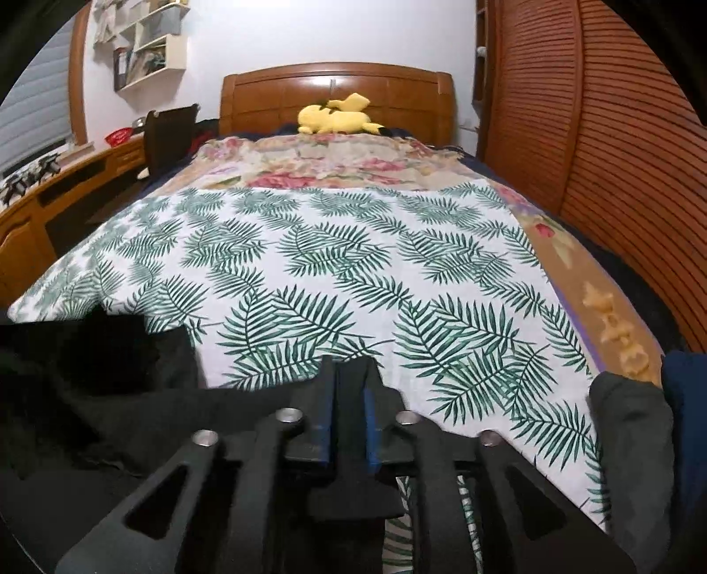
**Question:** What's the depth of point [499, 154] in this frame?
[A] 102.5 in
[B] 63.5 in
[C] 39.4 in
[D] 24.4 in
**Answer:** C

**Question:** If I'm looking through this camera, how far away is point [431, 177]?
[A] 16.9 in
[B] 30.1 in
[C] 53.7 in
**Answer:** B

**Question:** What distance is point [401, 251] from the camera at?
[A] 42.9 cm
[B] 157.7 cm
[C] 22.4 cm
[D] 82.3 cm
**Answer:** A

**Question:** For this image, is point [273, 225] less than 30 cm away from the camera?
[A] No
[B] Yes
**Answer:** A

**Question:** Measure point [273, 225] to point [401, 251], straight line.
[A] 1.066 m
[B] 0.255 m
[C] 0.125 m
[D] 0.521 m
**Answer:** B

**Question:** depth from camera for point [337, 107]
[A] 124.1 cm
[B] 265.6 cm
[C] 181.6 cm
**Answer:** A

